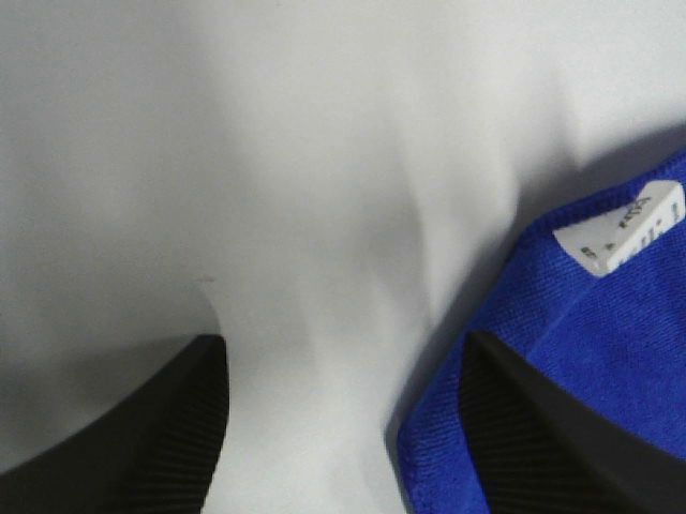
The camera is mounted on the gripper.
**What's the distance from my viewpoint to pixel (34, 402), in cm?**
10.9 centimetres from the camera.

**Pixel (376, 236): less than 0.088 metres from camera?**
No

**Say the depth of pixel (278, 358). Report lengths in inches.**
That's 5.1 inches.

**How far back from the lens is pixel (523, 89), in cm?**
Close to 14.2 centimetres.

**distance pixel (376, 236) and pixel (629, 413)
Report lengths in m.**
Roughly 0.131 metres.

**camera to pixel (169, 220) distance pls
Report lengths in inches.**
Estimated at 4.4 inches.

